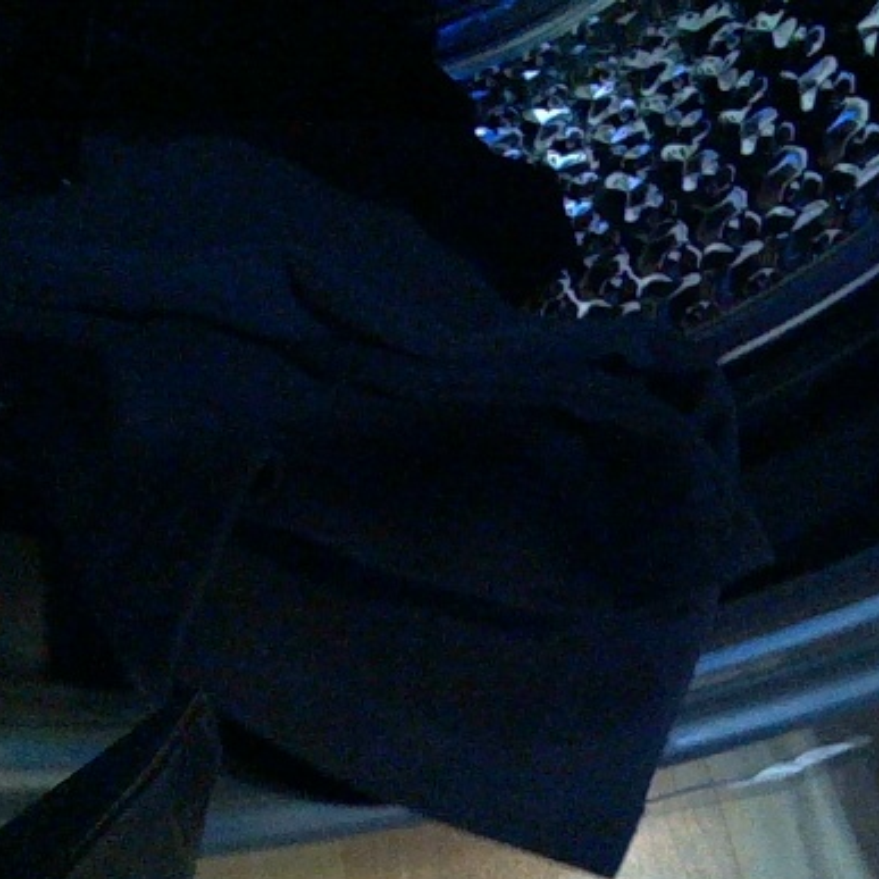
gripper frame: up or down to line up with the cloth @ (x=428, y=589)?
The gripper should go down.

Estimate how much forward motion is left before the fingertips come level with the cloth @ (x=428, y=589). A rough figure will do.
Close to 12 cm.

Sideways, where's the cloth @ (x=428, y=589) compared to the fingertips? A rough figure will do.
Should be 3 cm left.

